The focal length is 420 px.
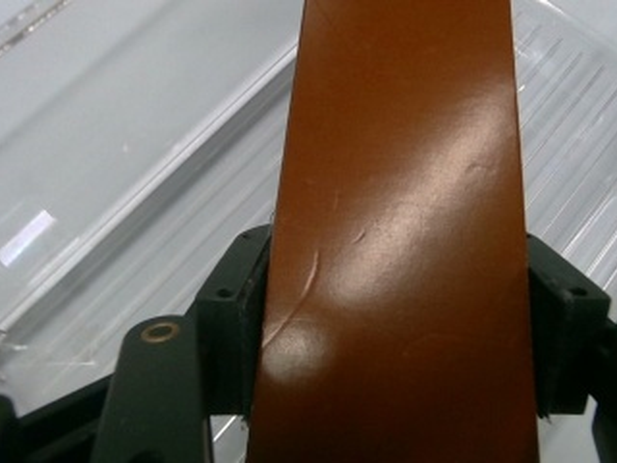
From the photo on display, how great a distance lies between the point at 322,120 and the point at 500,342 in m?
0.055

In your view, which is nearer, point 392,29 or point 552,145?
point 392,29

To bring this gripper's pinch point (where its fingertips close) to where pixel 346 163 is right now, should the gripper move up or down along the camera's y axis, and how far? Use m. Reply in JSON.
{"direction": "up", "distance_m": 0.021}

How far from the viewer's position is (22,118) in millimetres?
181

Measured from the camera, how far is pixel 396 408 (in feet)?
0.235

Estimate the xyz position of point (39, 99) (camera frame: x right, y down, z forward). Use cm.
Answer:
(-11.3, -5.6, 18.3)

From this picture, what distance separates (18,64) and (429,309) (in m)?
0.205

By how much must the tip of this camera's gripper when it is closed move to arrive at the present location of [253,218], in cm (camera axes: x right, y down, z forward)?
(-3.9, -1.2, 4.8)

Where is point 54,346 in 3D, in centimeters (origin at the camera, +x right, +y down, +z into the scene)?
(-9.0, 4.1, 15.5)

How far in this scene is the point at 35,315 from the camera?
0.159m

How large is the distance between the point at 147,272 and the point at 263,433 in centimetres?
10.2

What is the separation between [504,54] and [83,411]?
0.103m

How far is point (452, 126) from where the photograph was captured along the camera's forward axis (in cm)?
8.4

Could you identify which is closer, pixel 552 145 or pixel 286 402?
pixel 286 402

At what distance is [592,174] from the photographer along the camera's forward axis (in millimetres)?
152

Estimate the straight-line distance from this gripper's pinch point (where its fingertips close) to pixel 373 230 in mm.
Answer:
34

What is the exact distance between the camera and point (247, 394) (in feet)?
0.250

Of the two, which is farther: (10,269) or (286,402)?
(10,269)

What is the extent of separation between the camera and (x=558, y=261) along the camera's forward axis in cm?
7.9

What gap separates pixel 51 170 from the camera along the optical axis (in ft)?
0.570

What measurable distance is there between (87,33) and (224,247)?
11.8 cm

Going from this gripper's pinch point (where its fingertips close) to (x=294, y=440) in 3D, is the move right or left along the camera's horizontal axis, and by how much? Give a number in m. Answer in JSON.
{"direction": "left", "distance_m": 0.021}

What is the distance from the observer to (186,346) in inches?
2.60

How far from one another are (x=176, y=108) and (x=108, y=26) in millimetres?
54

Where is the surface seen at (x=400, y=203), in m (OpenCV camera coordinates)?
(0.018, -0.005, 0.081)
